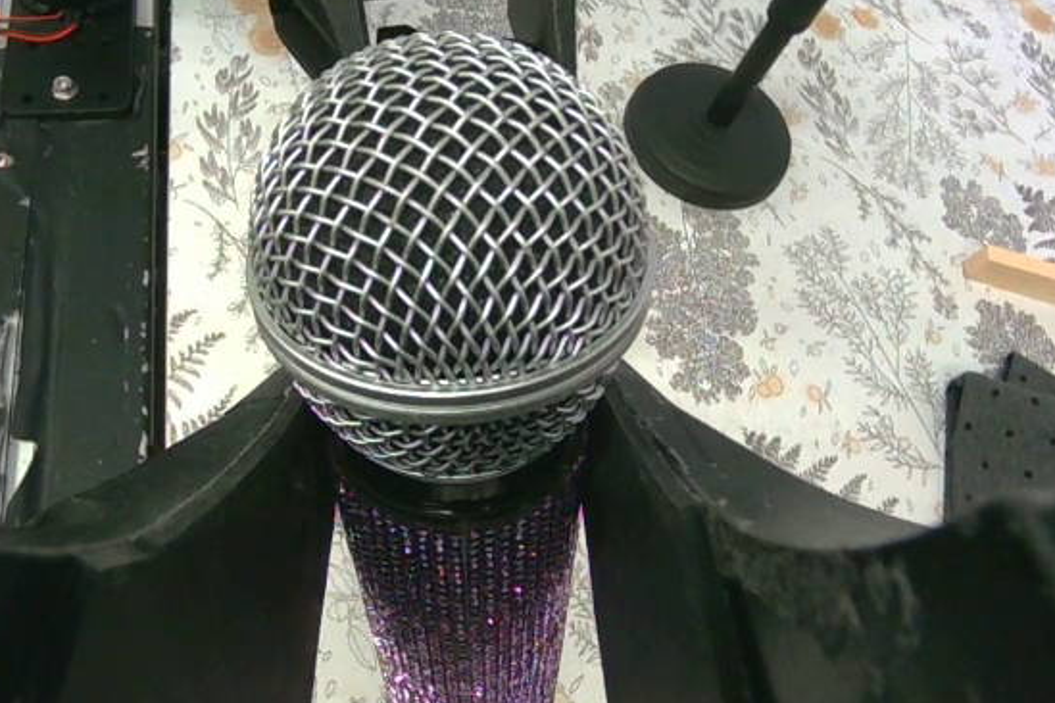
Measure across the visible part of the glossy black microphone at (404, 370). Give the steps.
Physical size ~ 3.7 cm
Edge pixels: (289, 370), (610, 370)
Size in the image = 610 - 289 = 321 px
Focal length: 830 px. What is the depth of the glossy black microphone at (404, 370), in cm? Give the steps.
Distance from the camera = focal length * physical size / size in the image = 830 * 3.7 / 321 = 9.6 cm
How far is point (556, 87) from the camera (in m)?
0.099
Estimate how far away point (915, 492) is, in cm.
44.6
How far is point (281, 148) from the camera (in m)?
0.099
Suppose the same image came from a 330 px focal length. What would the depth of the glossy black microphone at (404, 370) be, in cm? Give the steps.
Distance from the camera = focal length * physical size / size in the image = 330 * 3.7 / 321 = 3.8 cm
